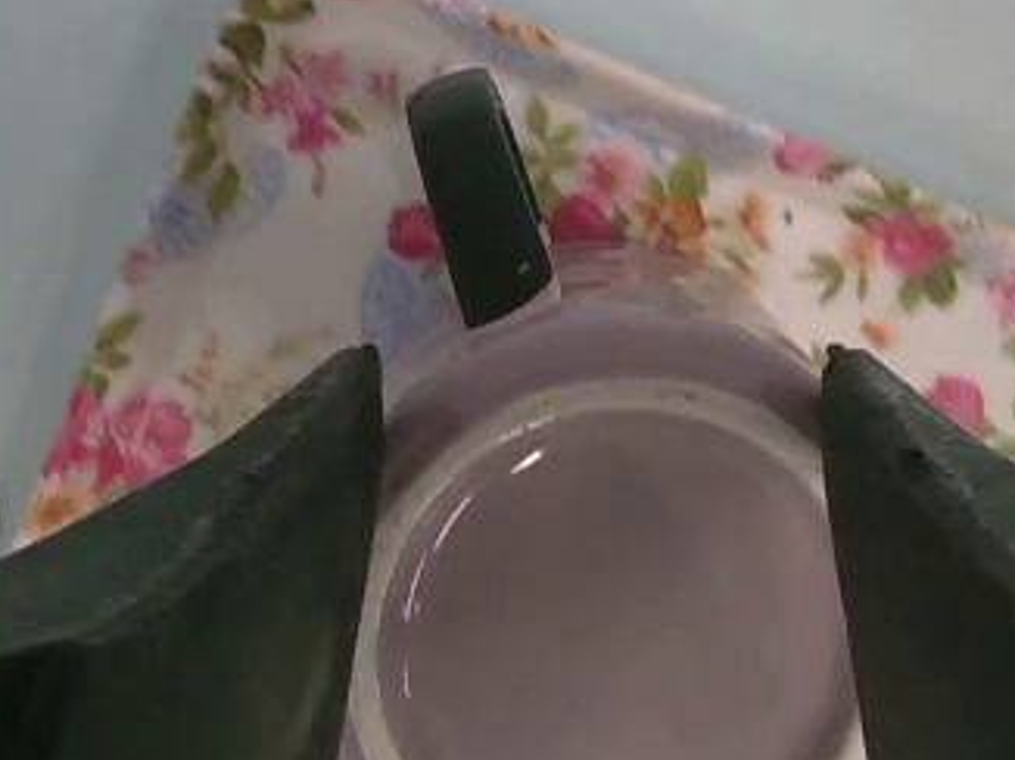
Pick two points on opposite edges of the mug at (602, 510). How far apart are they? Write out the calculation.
Real span: about 5.1 cm
Edge pixels: (385, 488), (827, 534)
Span in pixels = sqrt((827 - 385)^2 + (534 - 488)^2) = 444 px
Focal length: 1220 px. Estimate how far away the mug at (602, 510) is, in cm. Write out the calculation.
Depth = focal length * real span / span in pixels = 1220 * 5.1 / 444 = 14.0 cm
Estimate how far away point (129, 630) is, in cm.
7.4
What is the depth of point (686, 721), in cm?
14.4
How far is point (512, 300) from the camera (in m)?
0.148
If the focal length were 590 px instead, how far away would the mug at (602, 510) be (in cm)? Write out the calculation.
Depth = focal length * real span / span in pixels = 590 * 5.1 / 444 = 6.8 cm
